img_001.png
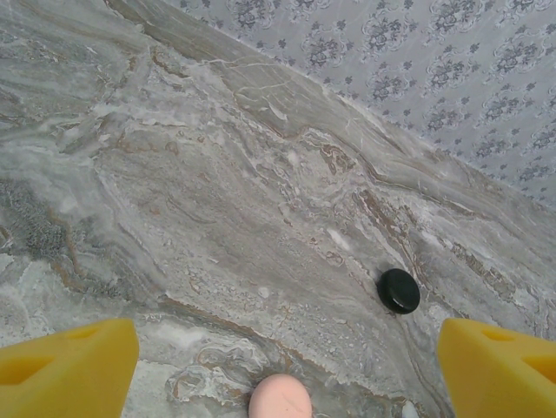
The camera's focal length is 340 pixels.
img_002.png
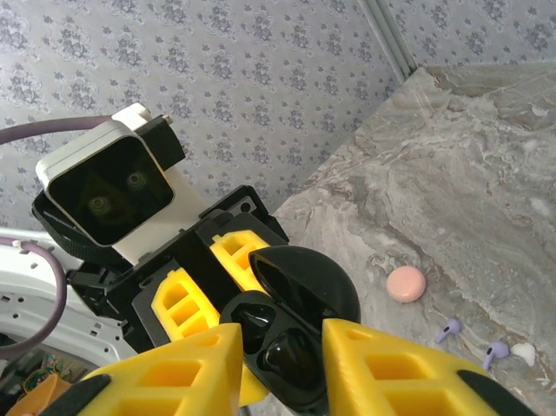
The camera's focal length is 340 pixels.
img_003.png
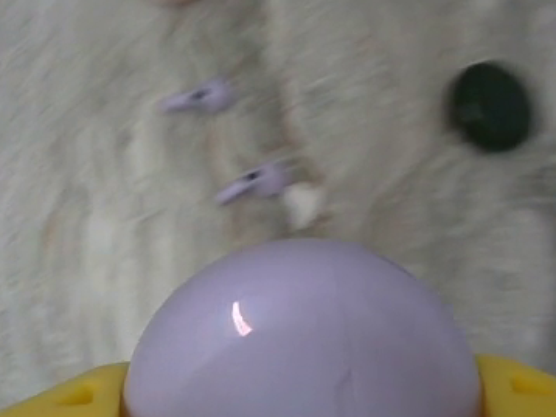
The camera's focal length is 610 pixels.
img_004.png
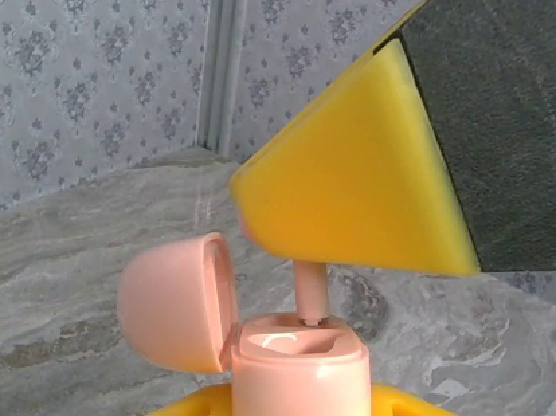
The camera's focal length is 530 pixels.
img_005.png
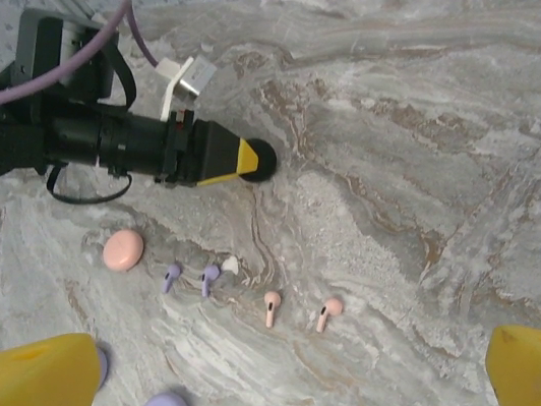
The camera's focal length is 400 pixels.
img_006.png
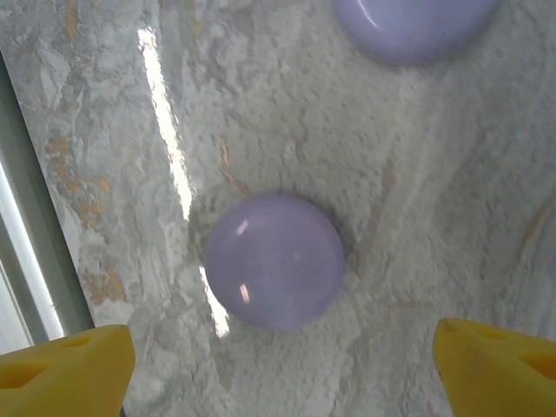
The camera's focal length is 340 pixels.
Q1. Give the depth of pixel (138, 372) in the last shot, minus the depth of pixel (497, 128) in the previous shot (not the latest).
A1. -219 mm.

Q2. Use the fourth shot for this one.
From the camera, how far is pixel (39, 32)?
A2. 589 mm.

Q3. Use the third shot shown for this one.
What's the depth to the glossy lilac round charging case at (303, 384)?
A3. 73 mm.

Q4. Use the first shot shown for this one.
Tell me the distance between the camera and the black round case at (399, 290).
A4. 359 mm.

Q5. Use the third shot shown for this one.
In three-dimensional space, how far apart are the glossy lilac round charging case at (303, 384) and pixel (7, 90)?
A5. 246 mm.

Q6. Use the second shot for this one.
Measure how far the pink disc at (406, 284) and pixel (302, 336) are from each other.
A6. 364 mm.

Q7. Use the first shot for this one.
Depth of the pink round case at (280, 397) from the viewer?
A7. 253 mm.

